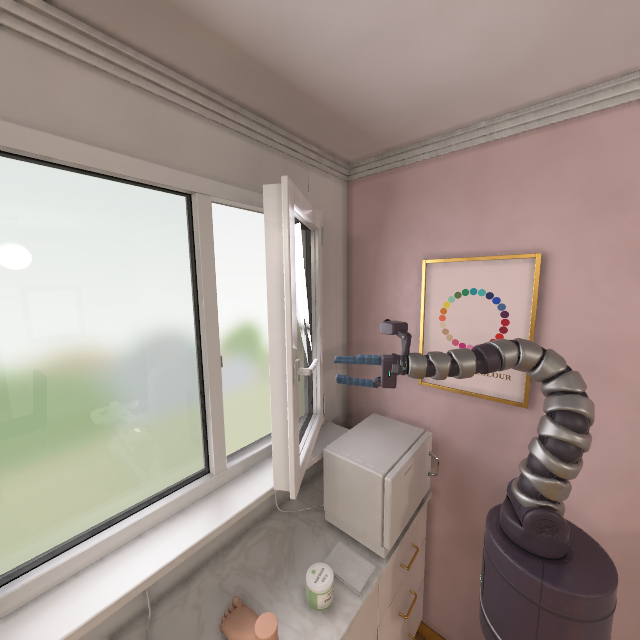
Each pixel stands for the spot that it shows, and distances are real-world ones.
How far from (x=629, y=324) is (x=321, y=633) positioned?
1348mm

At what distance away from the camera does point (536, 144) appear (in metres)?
1.022

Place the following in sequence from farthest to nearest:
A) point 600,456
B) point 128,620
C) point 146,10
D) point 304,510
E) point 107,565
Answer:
point 304,510
point 600,456
point 128,620
point 107,565
point 146,10

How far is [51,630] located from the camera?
0.584 m

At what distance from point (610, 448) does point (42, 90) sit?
6.293 feet

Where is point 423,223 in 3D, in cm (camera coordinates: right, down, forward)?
(47.3, -44.1, 130.5)

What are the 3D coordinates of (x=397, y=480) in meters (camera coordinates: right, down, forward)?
(0.278, 0.576, 1.025)

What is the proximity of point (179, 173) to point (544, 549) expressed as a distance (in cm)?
141.8

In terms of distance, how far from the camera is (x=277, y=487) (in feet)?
2.944

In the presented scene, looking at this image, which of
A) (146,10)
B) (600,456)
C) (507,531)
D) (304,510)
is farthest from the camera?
(304,510)

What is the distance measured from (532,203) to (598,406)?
0.753 meters

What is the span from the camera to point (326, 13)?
64.3cm

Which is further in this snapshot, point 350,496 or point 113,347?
point 350,496

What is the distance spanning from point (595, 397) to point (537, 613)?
2.241ft

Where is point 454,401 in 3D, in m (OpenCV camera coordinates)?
(0.613, 0.371, 1.301)

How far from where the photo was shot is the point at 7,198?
0.613m

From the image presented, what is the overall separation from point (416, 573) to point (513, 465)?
73.4 cm

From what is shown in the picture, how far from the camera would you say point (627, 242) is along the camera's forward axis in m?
0.906

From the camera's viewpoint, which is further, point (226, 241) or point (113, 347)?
point (226, 241)

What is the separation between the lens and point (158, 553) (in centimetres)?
74.9

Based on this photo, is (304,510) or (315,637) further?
(304,510)

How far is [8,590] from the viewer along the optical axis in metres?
0.615

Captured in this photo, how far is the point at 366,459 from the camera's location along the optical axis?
1.102 m
